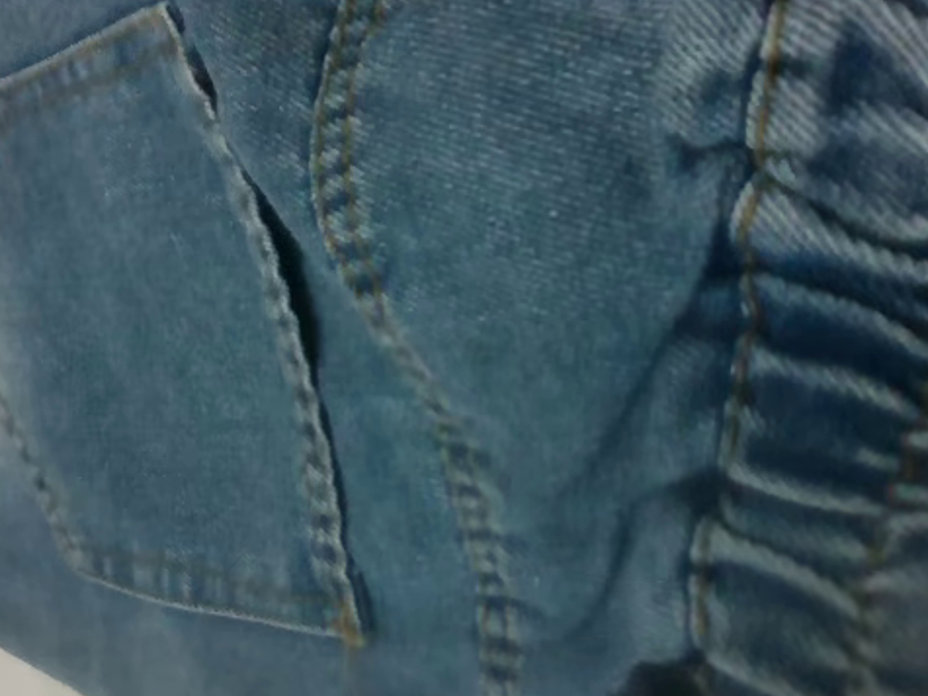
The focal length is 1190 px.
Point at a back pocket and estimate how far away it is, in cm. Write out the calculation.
Position in the image: (131, 327)
Opposite edges: (37, 64), (235, 614)
Apparent size = √((235 - 37)² + (614 - 64)²) = 585 px
Physical size ≈ 12.3 cm
Distance = focal length · physical size / apparent size = 1190 · 12.3 / 585 = 25.0 cm
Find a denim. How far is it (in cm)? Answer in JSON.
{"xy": [370, 348], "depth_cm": 19.9}
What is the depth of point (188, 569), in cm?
26.5
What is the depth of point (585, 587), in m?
0.171
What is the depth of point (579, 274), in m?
0.152
